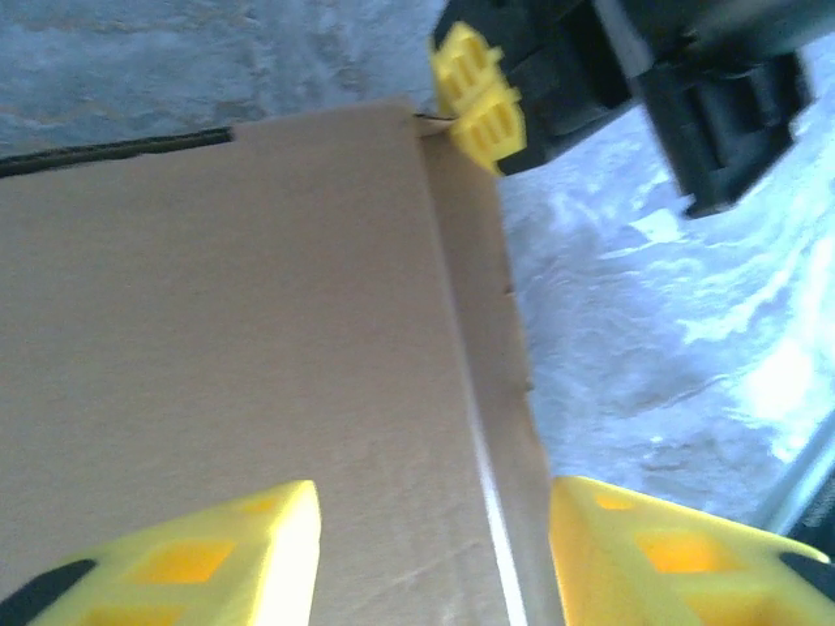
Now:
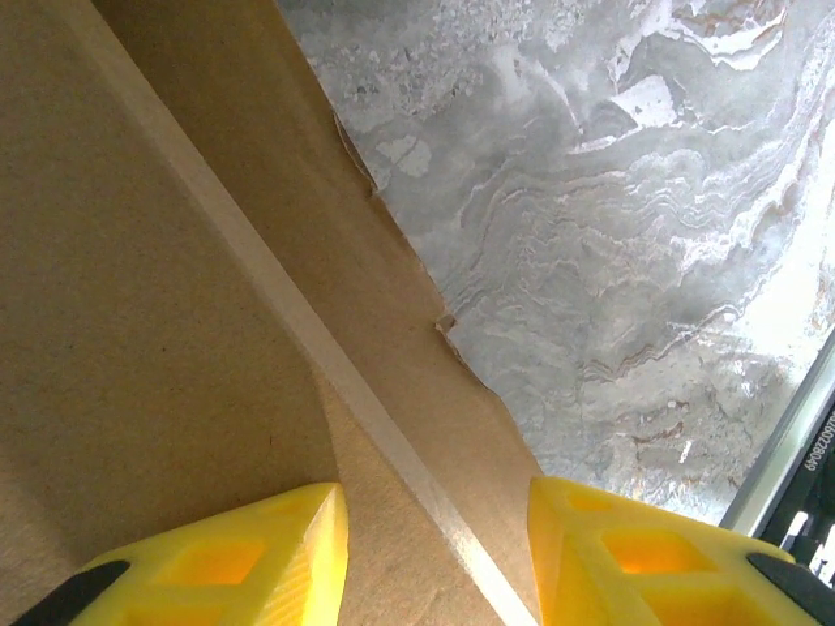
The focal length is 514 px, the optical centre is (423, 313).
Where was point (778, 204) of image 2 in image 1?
[770, 300]
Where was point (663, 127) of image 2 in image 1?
[670, 242]
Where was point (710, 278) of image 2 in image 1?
[710, 352]
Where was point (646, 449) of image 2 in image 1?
[652, 476]
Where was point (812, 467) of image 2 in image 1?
[811, 524]
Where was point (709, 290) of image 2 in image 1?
[709, 361]
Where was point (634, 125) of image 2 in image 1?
[648, 241]
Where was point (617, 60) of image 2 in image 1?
[635, 199]
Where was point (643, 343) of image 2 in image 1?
[653, 394]
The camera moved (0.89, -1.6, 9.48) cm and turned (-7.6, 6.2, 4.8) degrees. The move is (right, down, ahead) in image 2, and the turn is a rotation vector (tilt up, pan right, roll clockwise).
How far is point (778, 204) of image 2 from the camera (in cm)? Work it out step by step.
In image 1: (770, 300)
Lens distortion: small
Corrected for the turn = (770, 300) rotated by (7.6, -6.2, -4.8) degrees = (694, 209)
Shift in x = 694 - 778 = -84 px
Pixels from centre = 694 - 423 = 271 px
Depth = (focal length · move right - pixels from centre · move ahead) / shift = (514 · 0.89 - 271 · 9.48) / (-84) = (457.46 - 2569.08) / (-84) = -2111.62 / (-84) = 25.1 cm
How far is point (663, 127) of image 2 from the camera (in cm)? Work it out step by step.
In image 1: (670, 242)
Lens distortion: small
Corrected for the turn = (670, 242) rotated by (7.6, -6.2, -4.8) degrees = (601, 158)
Shift in x = 601 - 663 = -62 px
Pixels from centre = 601 - 423 = 178 px
Depth = (focal length · move right - pixels from centre · move ahead) / shift = (514 · 0.89 - 178 · 9.48) / (-62) = (457.46 - 1687.44) / (-62) = -1229.98 / (-62) = 19.8 cm
